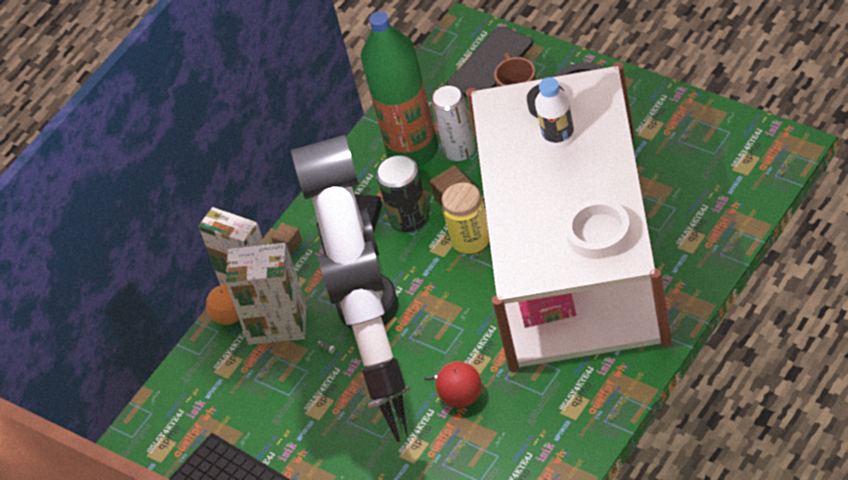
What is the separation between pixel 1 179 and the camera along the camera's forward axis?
4.102 m

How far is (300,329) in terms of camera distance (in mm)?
4042

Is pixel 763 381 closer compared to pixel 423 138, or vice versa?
pixel 423 138

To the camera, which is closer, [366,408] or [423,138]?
[366,408]

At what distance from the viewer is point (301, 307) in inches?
159.79

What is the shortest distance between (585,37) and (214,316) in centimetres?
164.8

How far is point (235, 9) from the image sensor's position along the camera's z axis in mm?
4470

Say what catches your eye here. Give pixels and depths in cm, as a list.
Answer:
- bottle [554,115]: 393.7 cm
- box [266,293]: 397.3 cm

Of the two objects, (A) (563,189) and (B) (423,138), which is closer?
(A) (563,189)

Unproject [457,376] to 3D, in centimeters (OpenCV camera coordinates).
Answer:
(5.1, 20.6, 388.4)

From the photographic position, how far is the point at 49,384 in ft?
14.382

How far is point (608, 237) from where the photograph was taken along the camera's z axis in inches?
152.23

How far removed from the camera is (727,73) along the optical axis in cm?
534.0

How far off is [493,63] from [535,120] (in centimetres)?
34.4

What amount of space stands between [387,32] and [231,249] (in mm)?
423

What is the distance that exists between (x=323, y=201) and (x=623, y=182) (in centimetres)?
51.3

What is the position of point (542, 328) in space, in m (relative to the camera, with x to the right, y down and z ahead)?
(0.183, 0.137, 3.979)

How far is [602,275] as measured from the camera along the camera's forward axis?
150.48 inches
